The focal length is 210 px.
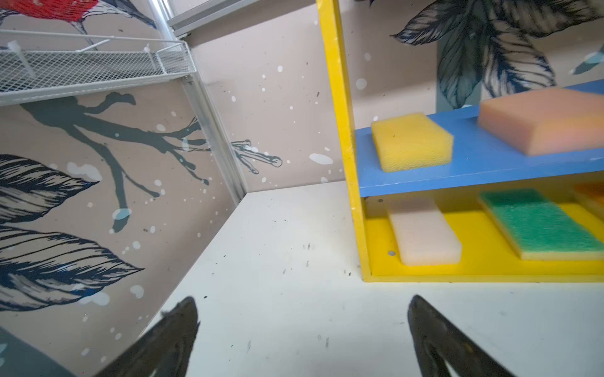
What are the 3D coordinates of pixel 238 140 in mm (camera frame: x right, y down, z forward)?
(-179, -118, 614)

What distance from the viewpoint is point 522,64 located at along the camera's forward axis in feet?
1.349

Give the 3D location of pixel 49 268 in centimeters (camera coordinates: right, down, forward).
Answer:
(-33.9, 10.7, 28.6)

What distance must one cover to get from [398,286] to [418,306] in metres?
0.224

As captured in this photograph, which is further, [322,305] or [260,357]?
[322,305]

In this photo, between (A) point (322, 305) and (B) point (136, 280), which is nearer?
(A) point (322, 305)

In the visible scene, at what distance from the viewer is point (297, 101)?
53.4 cm

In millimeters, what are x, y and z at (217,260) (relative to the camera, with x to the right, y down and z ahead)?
(-162, 141, 416)

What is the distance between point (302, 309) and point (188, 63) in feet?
1.492

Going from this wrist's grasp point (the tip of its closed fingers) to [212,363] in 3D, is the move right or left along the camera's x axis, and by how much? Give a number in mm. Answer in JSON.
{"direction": "left", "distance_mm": 108}

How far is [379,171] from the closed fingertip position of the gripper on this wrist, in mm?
190

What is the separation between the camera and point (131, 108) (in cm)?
41.0

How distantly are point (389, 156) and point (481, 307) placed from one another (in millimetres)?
188

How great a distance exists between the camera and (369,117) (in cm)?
51.5

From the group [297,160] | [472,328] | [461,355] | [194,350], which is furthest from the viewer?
[297,160]

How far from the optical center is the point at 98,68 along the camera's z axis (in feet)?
1.073

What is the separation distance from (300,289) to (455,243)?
0.215m

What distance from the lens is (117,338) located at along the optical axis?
1.138 ft

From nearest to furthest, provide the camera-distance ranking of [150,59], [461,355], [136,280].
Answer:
1. [461,355]
2. [136,280]
3. [150,59]

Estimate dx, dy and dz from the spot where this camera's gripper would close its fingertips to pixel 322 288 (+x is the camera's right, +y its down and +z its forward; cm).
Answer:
(3.3, 9.0, 21.1)

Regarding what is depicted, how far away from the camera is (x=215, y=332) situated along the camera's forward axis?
0.957 feet

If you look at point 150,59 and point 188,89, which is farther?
point 188,89

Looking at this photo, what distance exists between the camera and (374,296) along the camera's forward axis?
0.907ft

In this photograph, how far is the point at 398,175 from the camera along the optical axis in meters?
0.229

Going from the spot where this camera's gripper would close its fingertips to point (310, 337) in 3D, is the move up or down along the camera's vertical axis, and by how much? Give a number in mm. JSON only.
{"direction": "down", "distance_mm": 122}

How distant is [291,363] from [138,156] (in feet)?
1.391

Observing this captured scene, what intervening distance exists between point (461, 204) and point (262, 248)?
1.170ft
